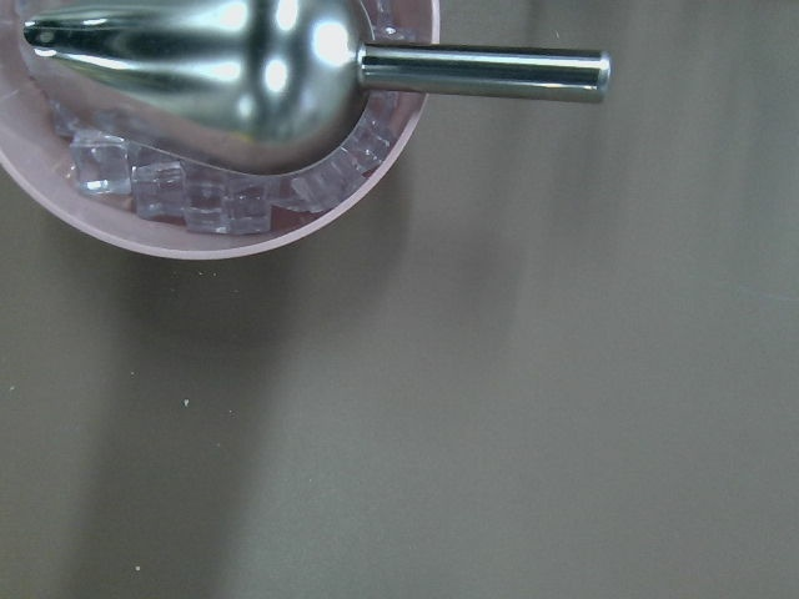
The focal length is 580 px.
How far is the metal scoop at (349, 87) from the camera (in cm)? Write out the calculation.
True span ≈ 23.8 cm
Endpoints: (45, 87), (606, 87)
Span in the image = 606 - 45 = 561 px
Distance = focal length · true span / span in the image = 580 · 23.8 / 561 = 24.6 cm
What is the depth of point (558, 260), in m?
0.344
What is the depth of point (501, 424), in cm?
34.3
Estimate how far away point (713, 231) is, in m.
0.348
